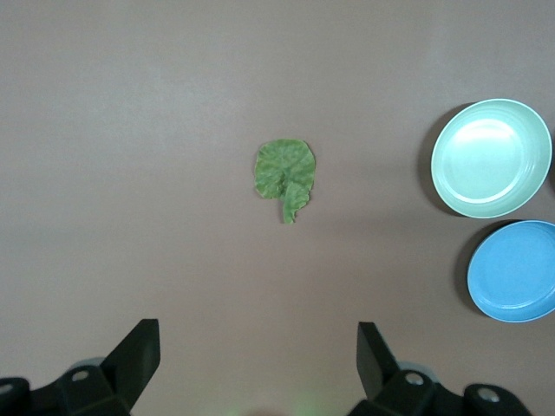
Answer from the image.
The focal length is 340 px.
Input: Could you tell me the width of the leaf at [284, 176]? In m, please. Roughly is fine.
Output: 0.10
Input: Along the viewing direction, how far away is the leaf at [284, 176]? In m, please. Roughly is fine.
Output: 0.59
